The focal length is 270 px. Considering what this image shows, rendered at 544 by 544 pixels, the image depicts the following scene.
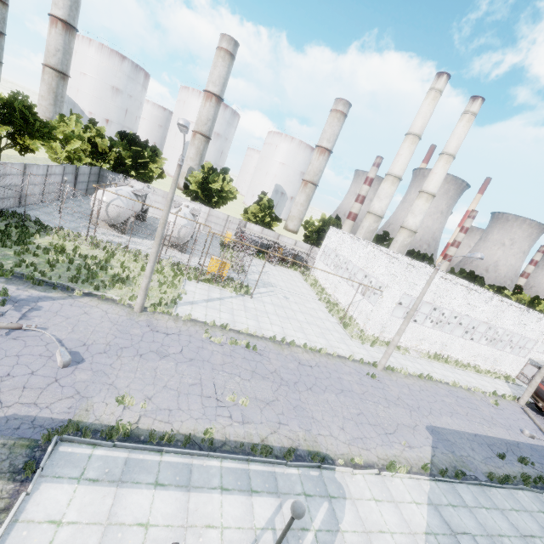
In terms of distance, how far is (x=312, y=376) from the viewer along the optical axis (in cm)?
1644

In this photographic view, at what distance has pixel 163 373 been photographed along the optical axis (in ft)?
39.8

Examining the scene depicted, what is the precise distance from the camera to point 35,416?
8.48 metres

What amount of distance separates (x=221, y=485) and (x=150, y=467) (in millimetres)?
2301

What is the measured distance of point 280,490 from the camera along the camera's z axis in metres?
9.24

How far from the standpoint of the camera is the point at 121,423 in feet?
29.4

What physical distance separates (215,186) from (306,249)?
700 inches

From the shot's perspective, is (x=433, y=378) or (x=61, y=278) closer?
(x=61, y=278)

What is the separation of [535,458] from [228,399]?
67.7 ft

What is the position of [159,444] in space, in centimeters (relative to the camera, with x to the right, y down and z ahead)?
(-378, 580, 912)

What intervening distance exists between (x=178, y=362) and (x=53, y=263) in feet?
36.7

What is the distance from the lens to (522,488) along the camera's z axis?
46.5 ft

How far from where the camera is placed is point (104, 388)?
10.3 meters

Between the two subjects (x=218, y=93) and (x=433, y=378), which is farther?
(x=218, y=93)

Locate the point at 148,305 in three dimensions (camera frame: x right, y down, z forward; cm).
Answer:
(-761, 207, 1673)

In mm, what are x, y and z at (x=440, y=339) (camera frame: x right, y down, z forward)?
(17582, 7042, 28344)

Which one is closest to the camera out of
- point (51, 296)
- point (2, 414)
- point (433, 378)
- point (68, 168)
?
point (2, 414)

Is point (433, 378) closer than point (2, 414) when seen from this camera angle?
No

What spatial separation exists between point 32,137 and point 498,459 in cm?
4407

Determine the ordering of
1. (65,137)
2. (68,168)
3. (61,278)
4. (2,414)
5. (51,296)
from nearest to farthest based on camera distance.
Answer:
(2,414), (51,296), (61,278), (68,168), (65,137)

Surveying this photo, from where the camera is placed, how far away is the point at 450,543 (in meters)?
9.84

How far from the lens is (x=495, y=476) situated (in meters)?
14.3

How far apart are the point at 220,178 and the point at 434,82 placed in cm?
3367
